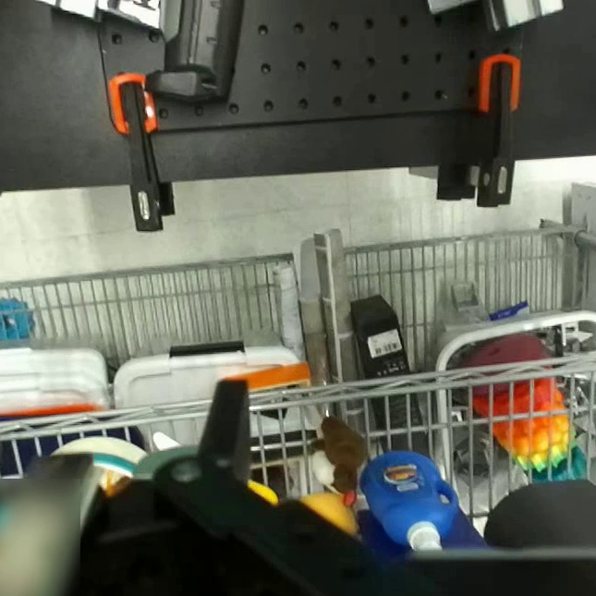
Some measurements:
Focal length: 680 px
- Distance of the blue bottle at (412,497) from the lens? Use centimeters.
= 57.3
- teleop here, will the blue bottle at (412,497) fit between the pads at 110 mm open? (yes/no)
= yes
